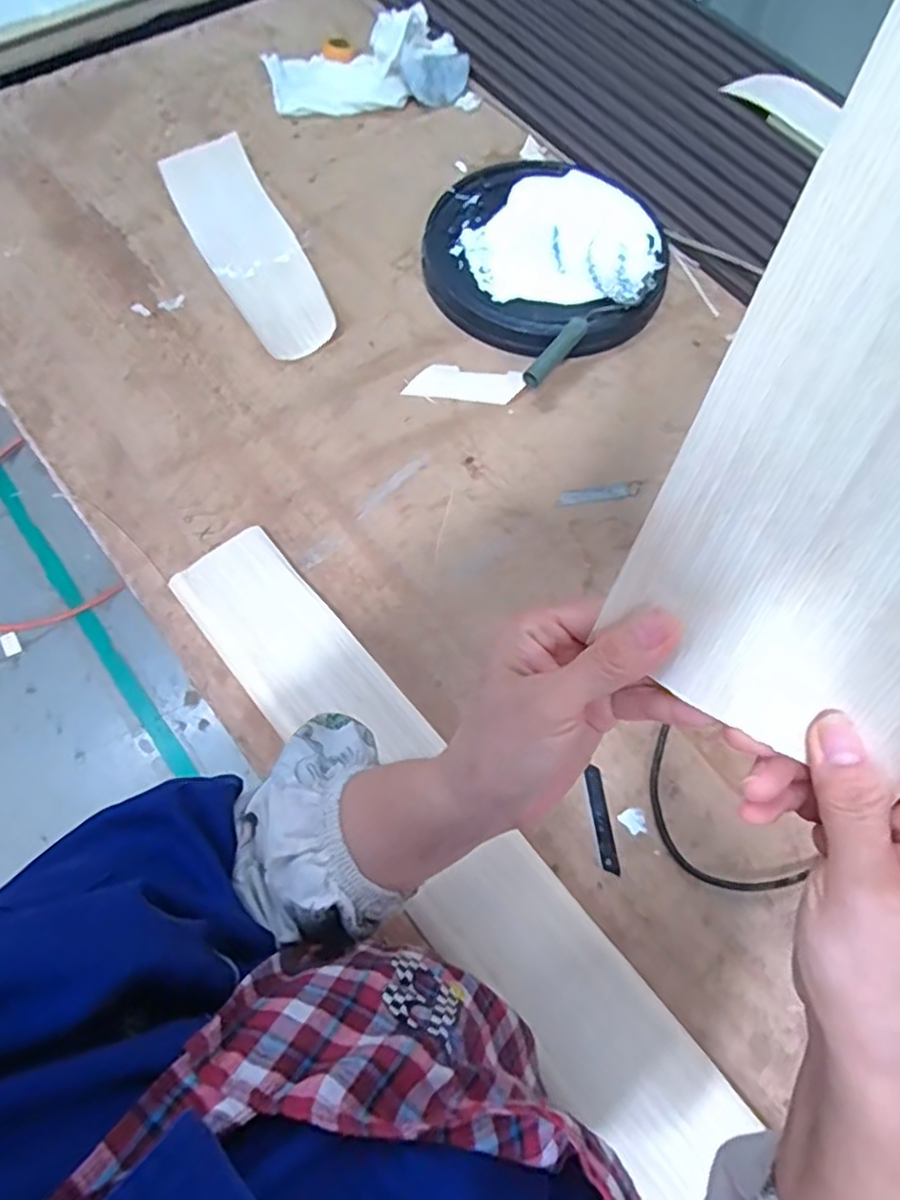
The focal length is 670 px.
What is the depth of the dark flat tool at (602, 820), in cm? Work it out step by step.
Opposite edges: (590, 765), (612, 875)
Real size across the view ≈ 10.5 cm
Size in the image = √((612 - 590)² + (875 - 765)²) = 112 px
Distance = focal length × real size / size in the image = 670 × 10.5 / 112 = 62.8 cm
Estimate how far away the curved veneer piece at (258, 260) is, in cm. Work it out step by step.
Opposite edges: (192, 148), (310, 355)
Real size across the view ≈ 31.3 cm
Size in the image = √((310 - 192)² + (355 - 148)²) = 238 px
Distance = focal length × real size / size in the image = 670 × 31.3 / 238 = 88.1 cm
